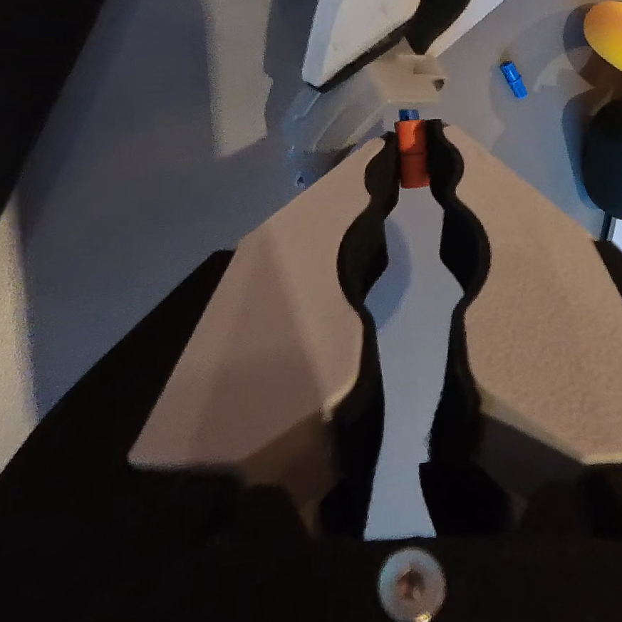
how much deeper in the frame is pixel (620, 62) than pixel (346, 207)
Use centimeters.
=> 8.7 cm
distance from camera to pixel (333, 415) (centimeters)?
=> 7.4 cm
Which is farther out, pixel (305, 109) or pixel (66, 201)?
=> pixel (66, 201)
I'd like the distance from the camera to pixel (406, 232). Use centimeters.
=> 20.2 cm
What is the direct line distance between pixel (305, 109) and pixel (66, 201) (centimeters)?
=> 6.7 cm
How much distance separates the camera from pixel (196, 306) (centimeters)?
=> 9.1 cm
